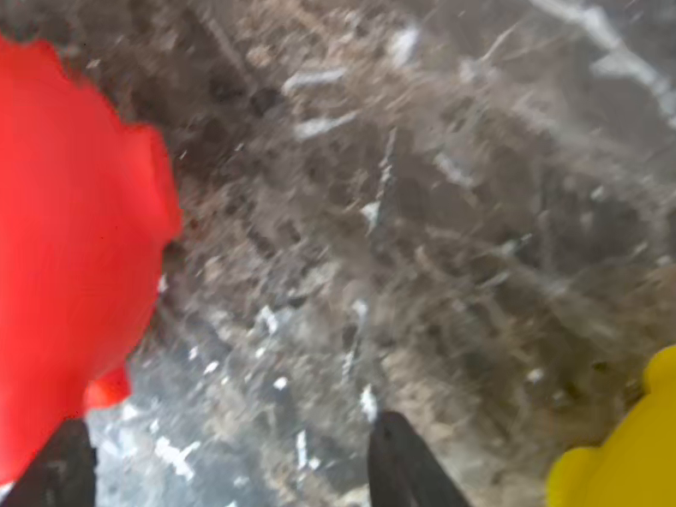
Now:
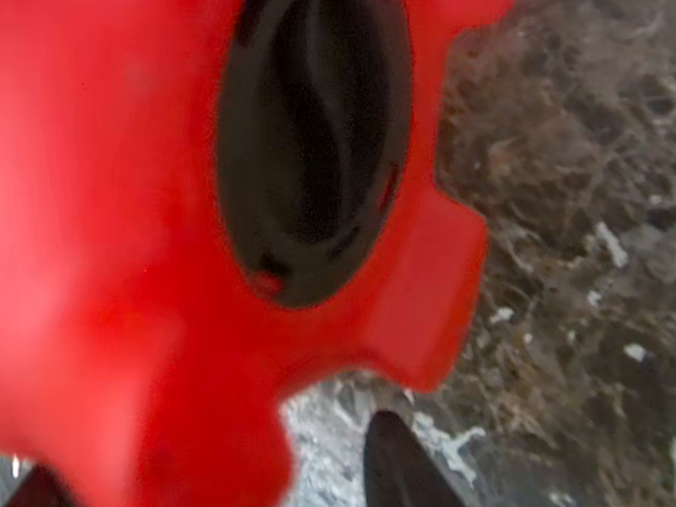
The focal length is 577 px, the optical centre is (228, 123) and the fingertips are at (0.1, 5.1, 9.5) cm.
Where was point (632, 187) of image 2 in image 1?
[280, 285]
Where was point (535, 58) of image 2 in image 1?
[231, 207]
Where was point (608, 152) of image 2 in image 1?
[268, 264]
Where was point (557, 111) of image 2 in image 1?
[243, 239]
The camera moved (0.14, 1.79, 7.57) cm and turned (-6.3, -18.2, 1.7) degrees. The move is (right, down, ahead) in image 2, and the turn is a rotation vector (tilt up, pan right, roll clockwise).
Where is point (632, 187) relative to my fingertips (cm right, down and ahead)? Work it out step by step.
Match in image 1: (280, 285)
Lens distortion: small
Without the rotation = (280, 285) rotated by (6.3, 18.2, -1.7) degrees = (478, 224)
Disparity in x = 478 - 632 = -154 px
Pixels from centre = 478 - 228 = 250 px
Depth = (focal length * move right - pixels from centre * move ahead) / disparity = (577 * 0.14 - 250 * 7.57) / (-154) = (80.78 - 1892.5) / (-154) = -1811.72 / (-154) = 11.8 cm
Right of the camera = (x - centre x) * depth / focal length = (632 - 228) * 11.8 / 577 = 8.3 cm
Down from the camera = (y - centre y) * depth / focal length = (187 - 123) * 11.8 / 577 = 1.3 cm
From the fingertips = (right, down, depth) - fingertips = (8.3, 1.3, 11.8) - (0.1, 5.1, 9.5) = (8.2, -3.8, 2.3) cm
Between the fingers? no
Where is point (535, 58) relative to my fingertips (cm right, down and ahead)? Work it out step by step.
Match in image 1: (231, 207)
Lens distortion: small
Without the rotation = (231, 207) rotated by (6.3, 18.2, -1.7) degrees = (422, 142)
Disparity in x = 422 - 535 = -113 px
Pixels from centre = 422 - 228 = 194 px
Depth = (focal length * move right - pixels from centre * move ahead) / disparity = (577 * 0.14 - 194 * 7.57) / (-113) = (80.78 - 1468.58) / (-113) = -1387.8 / (-113) = 12.3 cm
Right of the camera = (x - centre x) * depth / focal length = (535 - 228) * 12.3 / 577 = 6.5 cm
Down from the camera = (y - centre y) * depth / focal length = (58 - 123) * 12.3 / 577 = -1.4 cm
From the fingertips = (right, down, depth) - fingertips = (6.5, -1.4, 12.3) - (0.1, 5.1, 9.5) = (6.4, -6.5, 2.8) cm
Between the fingers? no
